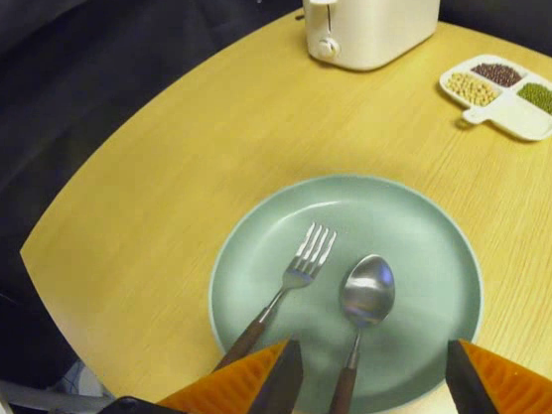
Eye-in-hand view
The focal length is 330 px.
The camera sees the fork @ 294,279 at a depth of 25 centimeters.
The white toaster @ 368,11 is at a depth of 31 centimeters.
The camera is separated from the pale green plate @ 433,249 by 23 centimeters.
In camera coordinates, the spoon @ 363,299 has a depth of 21 centimeters.
